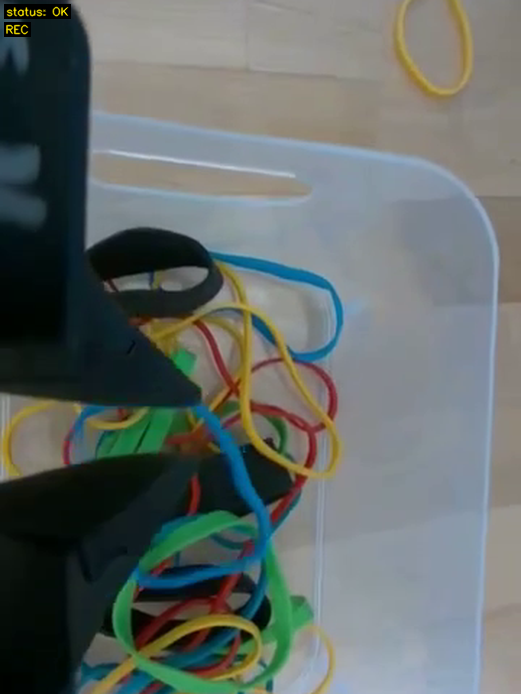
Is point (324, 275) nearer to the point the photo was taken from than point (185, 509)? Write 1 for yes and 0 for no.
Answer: 0
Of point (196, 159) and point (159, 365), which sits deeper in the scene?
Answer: point (196, 159)
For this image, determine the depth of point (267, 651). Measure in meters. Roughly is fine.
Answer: 0.17 meters
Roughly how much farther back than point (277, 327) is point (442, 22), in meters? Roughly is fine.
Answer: 0.03 meters
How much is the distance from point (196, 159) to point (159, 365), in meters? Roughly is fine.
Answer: 0.12 meters
